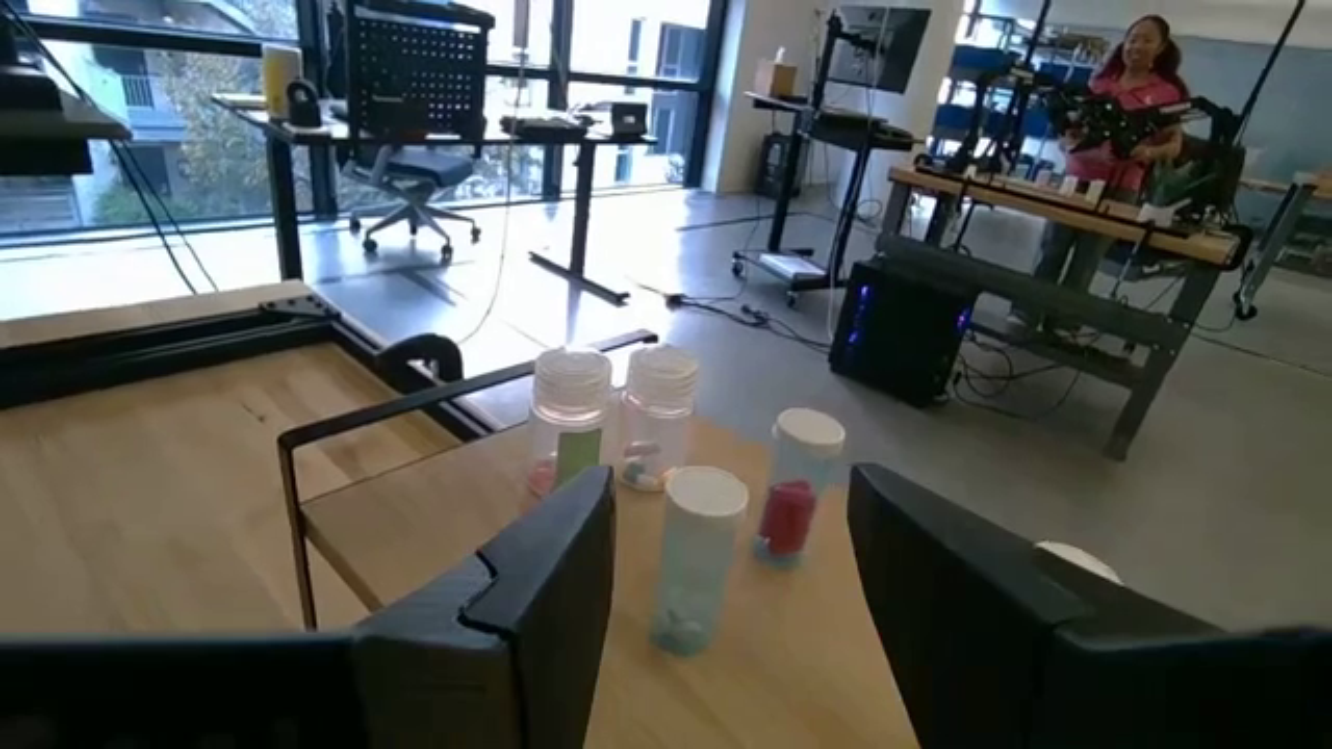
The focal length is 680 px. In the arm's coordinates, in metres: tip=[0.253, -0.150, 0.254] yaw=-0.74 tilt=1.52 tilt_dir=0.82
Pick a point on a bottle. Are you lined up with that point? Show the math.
Bottle: at (654, 402)
Going straight down, the gripper lands: below the image
Error right in the image ≈ -0.012 m
Error up in the image ≈ 0.172 m
Image right, in the arm's axes = (cos(yaw), sin(yaw)) = (cos(-0.74), sin(-0.74)) = (0.738, -0.674)
Image up, in the arm's axes = (-sin(yaw), cos(yaw)) = (0.674, 0.738)
Move = error right × image right + error up × image up = -0.012 × (0.738, -0.674) + 0.172 × (0.674, 0.738) = (0.107, 0.135) m
Goal = tip + move = (0.253, -0.150) + (0.107, 0.135) = (0.360, -0.015) m
Distance to move = √(0.107² + 0.135²) = 0.172 m
Lined up (within 0.02 m)? 0.172 ≥ 0.02, so no
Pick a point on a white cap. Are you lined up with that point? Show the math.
White cap: at (806, 425)
Going straight down, the gripper lands: below the image
Error right in the image ≈ 0.046 m
Error up in the image ≈ 0.137 m
Image right, in the arm's axes = (cos(yaw), sin(yaw)) = (cos(-0.74), sin(-0.74)) = (0.738, -0.674)
Image up, in the arm's axes = (-sin(yaw), cos(yaw)) = (0.674, 0.738)
Move = error right × image right + error up × image up = 0.046 × (0.738, -0.674) + 0.137 × (0.674, 0.738) = (0.126, 0.070) m
Goal = tip + move = (0.253, -0.150) + (0.126, 0.070) = (0.379, -0.080) m
Distance to move = √(0.126² + 0.070²) = 0.144 m
Lined up (within 0.02 m)? 0.144 ≥ 0.02, so no
